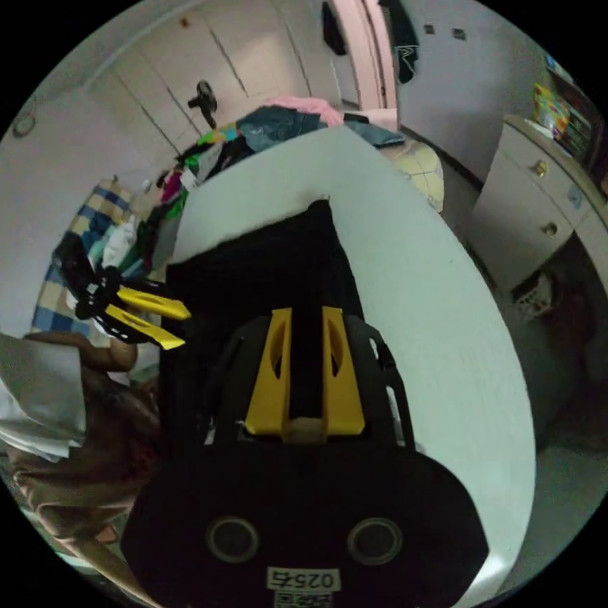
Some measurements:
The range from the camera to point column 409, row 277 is 202 mm.
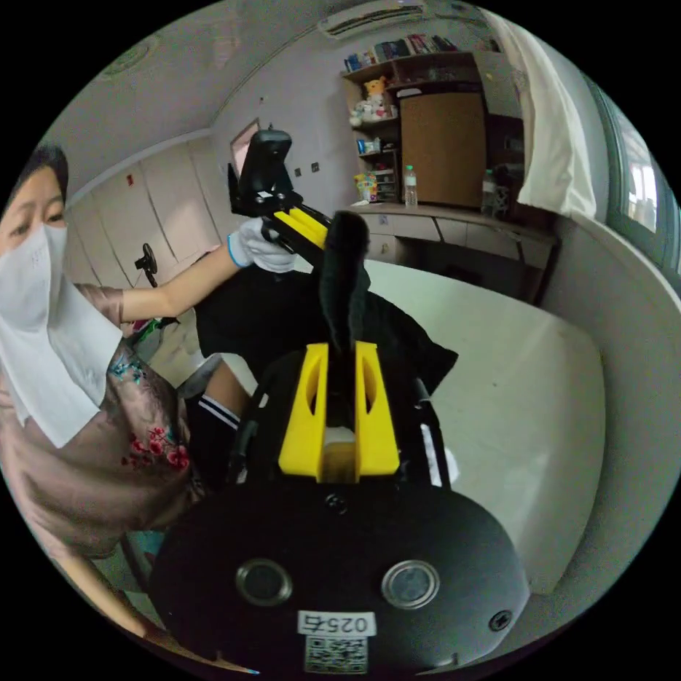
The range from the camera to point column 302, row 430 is 68 mm.
